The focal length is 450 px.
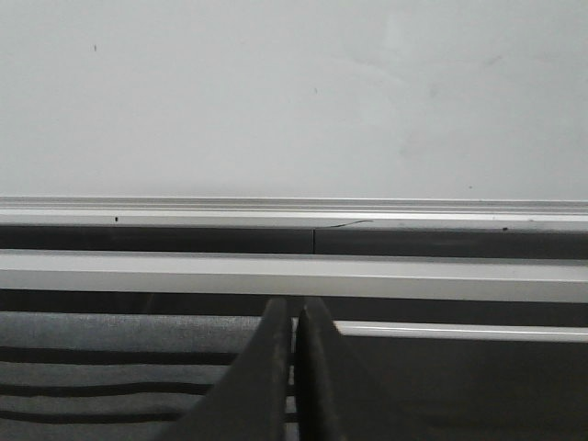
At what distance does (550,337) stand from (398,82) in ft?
0.714

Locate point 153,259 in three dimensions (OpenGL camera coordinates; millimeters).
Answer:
(-90, -37, -290)

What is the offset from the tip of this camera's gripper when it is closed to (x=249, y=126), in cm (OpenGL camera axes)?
(-2.3, 7.2, -11.7)

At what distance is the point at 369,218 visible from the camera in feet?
0.838

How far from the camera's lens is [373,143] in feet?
0.759

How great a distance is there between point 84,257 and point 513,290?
269 millimetres

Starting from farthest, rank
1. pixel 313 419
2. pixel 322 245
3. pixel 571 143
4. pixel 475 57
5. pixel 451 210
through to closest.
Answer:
pixel 322 245, pixel 451 210, pixel 571 143, pixel 475 57, pixel 313 419

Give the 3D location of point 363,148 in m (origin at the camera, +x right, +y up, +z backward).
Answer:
(0.035, 0.028, -0.233)

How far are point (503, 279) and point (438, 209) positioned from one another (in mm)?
67

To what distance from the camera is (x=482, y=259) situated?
0.919 feet

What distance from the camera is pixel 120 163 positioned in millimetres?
255

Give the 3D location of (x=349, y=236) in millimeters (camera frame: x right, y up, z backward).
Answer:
(33, -21, -270)

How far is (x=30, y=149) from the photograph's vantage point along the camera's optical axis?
256 mm

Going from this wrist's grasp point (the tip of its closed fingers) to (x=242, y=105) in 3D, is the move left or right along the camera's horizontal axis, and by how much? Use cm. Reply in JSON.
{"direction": "left", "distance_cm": 2.6}

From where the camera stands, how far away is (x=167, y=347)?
33.4 centimetres

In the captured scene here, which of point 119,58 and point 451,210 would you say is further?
point 451,210

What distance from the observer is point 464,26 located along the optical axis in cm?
19.8

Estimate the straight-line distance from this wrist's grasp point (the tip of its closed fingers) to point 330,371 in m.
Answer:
0.038

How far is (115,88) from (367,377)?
0.206m

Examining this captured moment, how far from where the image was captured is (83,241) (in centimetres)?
28.8

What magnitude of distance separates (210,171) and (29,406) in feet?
0.940

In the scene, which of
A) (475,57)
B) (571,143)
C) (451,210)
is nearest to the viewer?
(475,57)

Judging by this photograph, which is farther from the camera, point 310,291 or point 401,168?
point 310,291

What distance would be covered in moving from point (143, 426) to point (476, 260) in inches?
12.26

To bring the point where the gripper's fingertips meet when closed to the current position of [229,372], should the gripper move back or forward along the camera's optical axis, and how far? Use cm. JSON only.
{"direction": "back", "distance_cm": 3.8}

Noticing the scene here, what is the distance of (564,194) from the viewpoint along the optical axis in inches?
9.51

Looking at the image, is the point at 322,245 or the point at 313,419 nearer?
the point at 313,419
